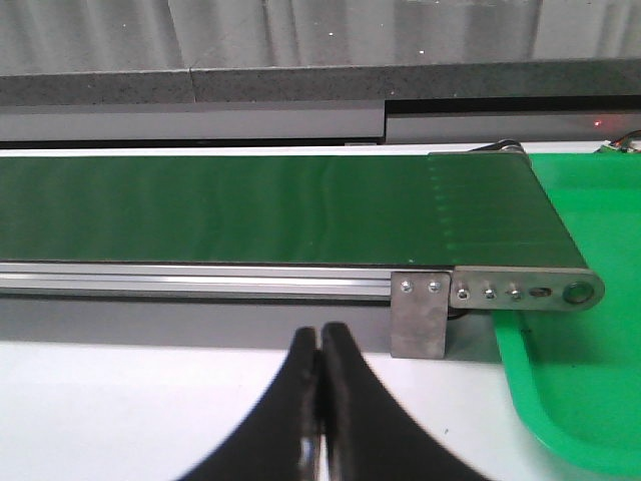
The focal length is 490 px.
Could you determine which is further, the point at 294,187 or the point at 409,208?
the point at 294,187

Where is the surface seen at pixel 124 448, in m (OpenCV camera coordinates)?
(-0.112, 0.122, 0.278)

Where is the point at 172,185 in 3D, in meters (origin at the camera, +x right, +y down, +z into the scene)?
(-0.119, -0.035, 0.385)

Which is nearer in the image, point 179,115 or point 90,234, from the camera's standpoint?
point 90,234

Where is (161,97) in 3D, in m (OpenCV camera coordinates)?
(-0.193, -0.157, 0.586)

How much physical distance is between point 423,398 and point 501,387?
0.155 ft

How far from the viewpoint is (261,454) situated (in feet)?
0.218

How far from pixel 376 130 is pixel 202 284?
36.3 cm

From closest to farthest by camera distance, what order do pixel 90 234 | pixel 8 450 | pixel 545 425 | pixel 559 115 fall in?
pixel 545 425 → pixel 8 450 → pixel 90 234 → pixel 559 115

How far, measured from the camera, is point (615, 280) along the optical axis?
0.363 meters

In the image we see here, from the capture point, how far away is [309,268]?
292 mm

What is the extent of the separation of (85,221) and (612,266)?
0.391 m

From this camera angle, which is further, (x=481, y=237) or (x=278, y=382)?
(x=481, y=237)

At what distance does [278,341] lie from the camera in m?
0.341

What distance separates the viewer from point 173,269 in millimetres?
302

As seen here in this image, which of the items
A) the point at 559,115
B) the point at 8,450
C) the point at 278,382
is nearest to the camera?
the point at 278,382

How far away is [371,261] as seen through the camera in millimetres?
290

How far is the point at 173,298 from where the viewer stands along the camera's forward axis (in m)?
0.386

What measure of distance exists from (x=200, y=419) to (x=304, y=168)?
0.660 ft

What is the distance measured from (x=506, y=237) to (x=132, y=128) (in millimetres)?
502

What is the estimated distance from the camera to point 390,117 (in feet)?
1.949

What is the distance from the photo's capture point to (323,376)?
3.53 inches

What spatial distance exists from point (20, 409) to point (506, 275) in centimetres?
30.3
